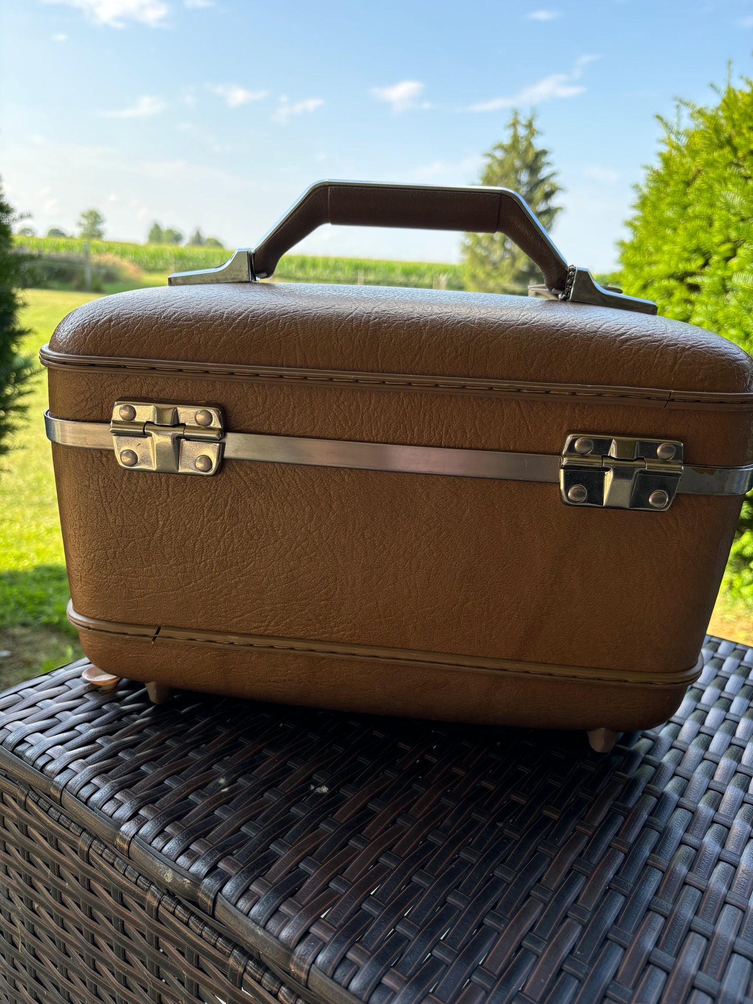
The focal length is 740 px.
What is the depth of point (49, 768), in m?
0.352
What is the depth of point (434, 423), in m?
0.329
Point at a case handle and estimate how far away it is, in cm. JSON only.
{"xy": [417, 217], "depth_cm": 40.7}
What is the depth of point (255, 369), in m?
0.329
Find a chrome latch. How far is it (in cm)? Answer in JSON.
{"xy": [619, 472], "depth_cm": 32.2}
